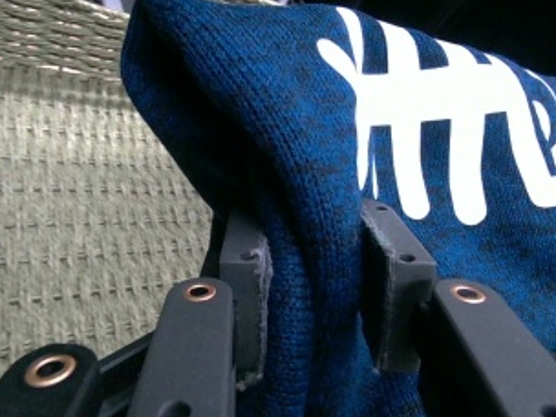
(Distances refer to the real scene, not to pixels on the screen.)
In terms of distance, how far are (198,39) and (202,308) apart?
53mm

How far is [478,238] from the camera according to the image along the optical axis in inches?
5.89

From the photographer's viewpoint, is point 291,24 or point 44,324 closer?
point 291,24

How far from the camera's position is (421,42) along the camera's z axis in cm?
15.0

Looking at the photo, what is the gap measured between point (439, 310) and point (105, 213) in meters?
0.254

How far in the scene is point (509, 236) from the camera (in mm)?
151

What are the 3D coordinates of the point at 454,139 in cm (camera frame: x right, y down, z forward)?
(6.8, -2.6, 15.2)

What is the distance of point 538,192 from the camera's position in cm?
15.4

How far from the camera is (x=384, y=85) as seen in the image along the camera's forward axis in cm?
13.8

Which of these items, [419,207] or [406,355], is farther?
[419,207]

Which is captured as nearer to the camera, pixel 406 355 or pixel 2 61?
pixel 406 355

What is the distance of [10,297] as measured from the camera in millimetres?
218

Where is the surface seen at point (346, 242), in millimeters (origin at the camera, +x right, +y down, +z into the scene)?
(15, 7, 85)

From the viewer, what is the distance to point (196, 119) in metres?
0.095

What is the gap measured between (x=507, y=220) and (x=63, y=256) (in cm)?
24.1

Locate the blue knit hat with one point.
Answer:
(438, 205)

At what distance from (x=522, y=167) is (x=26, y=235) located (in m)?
0.265

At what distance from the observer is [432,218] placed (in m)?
0.144
